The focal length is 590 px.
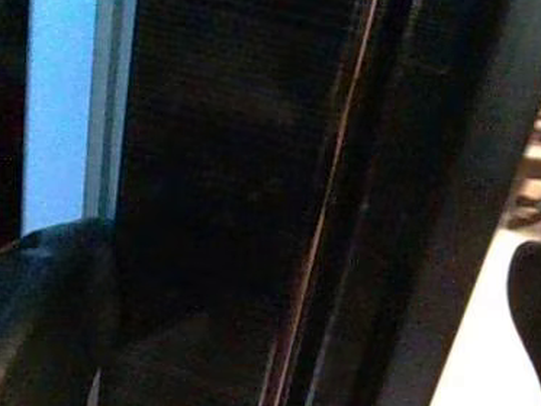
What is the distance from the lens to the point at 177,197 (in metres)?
0.088

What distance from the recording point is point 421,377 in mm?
96

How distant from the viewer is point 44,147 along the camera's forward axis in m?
0.098

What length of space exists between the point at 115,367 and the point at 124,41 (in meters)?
0.055

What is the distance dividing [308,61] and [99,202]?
1.59 inches

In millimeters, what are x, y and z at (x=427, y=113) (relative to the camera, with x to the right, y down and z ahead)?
(22, -12, 82)

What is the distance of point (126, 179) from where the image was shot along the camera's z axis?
89mm

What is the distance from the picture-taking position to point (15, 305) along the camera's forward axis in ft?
0.216

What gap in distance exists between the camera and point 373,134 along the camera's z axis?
0.083 metres

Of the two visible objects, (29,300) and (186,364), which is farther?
(186,364)

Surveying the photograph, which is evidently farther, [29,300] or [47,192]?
[47,192]

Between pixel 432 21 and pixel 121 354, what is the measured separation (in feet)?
0.237

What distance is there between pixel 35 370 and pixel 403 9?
0.064 m

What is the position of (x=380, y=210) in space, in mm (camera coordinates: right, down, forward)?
(16, 1, 87)

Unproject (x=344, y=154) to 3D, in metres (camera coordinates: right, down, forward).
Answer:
(0.011, -0.007, 0.084)

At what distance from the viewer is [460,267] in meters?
0.087

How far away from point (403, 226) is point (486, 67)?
2.5 cm

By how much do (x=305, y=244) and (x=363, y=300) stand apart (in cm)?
1.4

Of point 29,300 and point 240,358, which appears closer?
point 29,300

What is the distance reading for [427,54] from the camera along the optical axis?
0.261ft

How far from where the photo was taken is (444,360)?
9.3 centimetres
